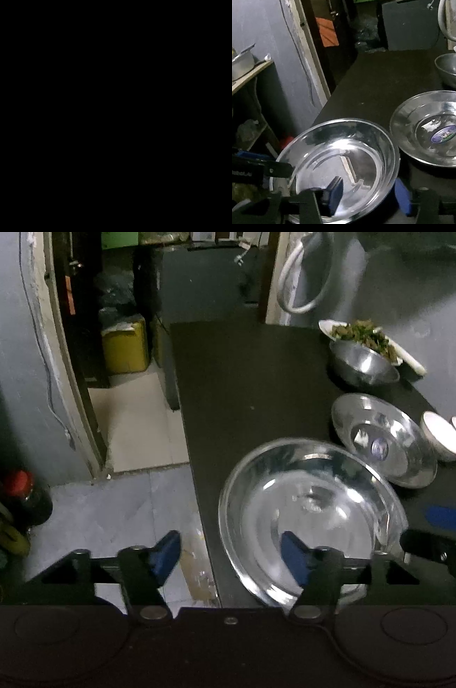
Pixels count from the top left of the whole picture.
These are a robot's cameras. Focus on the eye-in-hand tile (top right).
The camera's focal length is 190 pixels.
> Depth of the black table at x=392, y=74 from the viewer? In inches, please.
17.5
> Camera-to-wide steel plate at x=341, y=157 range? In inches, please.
9.3
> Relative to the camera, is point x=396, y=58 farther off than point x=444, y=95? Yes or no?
Yes.
